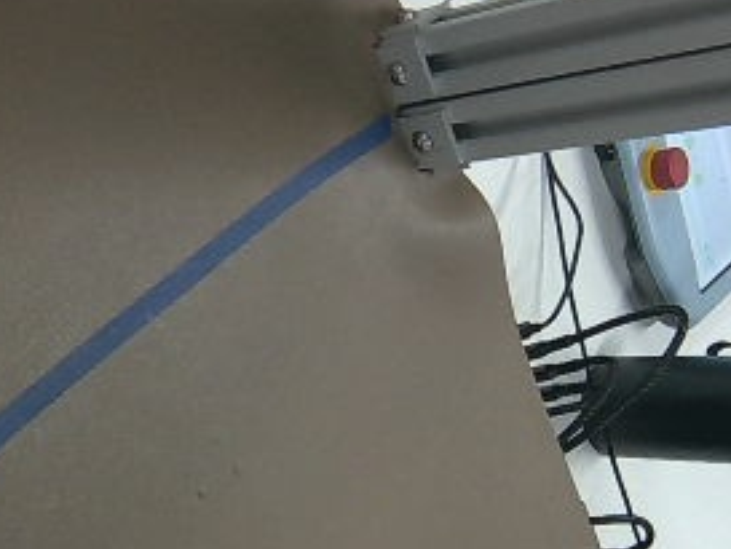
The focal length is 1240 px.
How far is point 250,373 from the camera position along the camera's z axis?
1.624 feet

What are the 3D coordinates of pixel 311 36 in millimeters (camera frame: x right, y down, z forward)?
(-23, -99, 529)

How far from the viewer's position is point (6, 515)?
0.406m

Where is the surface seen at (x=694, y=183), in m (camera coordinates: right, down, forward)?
(0.239, -0.065, 0.940)

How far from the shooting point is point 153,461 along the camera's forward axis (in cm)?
45.5

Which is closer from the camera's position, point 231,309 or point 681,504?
point 231,309

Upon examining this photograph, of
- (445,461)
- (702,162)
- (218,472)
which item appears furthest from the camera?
(702,162)

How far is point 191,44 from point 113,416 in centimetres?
14.5

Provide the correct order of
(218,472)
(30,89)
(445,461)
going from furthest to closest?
(445,461)
(218,472)
(30,89)

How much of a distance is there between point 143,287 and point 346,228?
11.5cm

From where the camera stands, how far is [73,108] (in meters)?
0.436

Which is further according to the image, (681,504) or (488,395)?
(681,504)

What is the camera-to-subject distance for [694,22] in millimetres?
470

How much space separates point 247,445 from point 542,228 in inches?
15.67

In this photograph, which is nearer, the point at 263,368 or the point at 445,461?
the point at 263,368

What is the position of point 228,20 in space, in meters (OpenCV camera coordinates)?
(-0.054, -0.099, 0.494)

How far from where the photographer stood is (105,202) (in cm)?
44.4

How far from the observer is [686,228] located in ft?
3.043

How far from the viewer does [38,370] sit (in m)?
0.420

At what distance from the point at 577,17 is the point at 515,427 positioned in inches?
8.70

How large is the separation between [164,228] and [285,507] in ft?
0.418

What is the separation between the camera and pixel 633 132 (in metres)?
0.508

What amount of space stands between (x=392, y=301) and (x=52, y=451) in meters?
0.191
